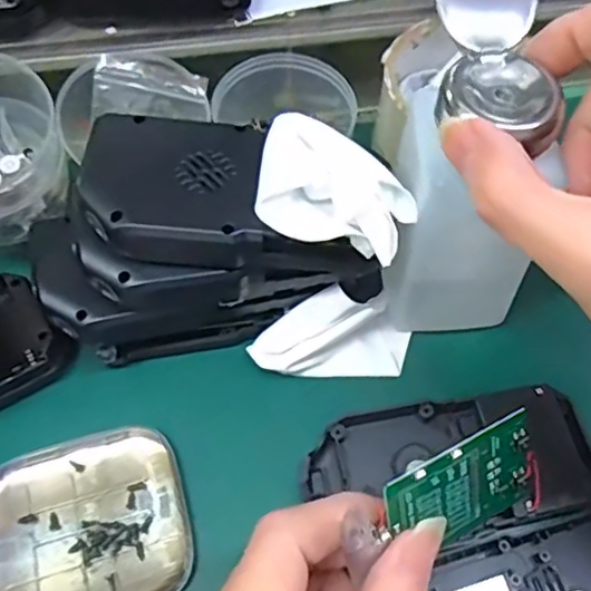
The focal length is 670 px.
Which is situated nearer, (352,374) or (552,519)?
(552,519)

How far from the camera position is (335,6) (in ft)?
1.070

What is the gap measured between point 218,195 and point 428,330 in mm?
118

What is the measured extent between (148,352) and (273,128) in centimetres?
11.1

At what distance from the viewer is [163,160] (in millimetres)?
255

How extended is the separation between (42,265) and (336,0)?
18.6 cm

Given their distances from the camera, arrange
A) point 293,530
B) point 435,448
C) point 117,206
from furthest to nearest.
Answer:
point 435,448
point 117,206
point 293,530

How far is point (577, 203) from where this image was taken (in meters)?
0.180

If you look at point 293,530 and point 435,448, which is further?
point 435,448

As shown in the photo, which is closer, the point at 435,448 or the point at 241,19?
the point at 435,448

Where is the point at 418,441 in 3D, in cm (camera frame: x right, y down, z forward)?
(5.2, 6.1, 28.1)

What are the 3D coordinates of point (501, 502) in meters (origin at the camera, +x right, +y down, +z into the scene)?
(0.071, 0.072, 0.230)

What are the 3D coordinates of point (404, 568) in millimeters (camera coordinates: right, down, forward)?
(32, 81, 200)

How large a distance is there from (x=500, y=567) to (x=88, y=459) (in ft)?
0.545

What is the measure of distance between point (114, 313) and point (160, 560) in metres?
0.095

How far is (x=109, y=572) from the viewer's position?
25.6 centimetres

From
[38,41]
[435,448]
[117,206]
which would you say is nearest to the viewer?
[117,206]

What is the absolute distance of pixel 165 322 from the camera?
28.0cm

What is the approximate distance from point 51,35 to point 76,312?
13.5 centimetres

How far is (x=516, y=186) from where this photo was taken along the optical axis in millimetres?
186

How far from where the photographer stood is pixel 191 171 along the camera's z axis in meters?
0.253

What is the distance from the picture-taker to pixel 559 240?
0.598 feet

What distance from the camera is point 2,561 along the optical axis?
0.256 metres
